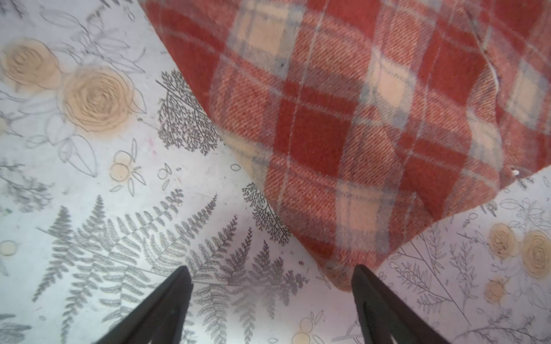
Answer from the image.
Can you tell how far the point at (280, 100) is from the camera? Roughly 11.4 cm from the viewpoint.
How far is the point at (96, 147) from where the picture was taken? The camera is 11.6 cm from the point at (96, 147).
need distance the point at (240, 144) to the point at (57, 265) My estimate is 12.3 cm.
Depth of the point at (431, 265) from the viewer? Around 15.1 cm.
